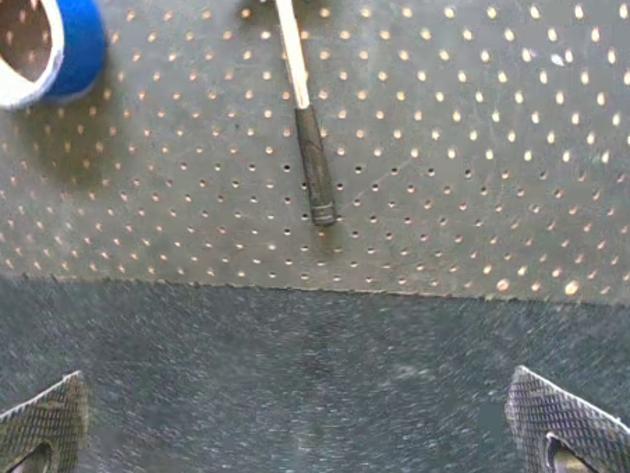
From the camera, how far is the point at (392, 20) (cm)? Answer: 28.3 cm
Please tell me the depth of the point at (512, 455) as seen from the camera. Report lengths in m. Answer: 0.250 m
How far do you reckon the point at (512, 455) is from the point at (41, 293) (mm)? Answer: 363 mm
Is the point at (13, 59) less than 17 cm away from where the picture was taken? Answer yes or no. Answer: no
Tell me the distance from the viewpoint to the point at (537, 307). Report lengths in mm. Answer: 356 mm
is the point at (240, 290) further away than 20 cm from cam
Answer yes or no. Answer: yes
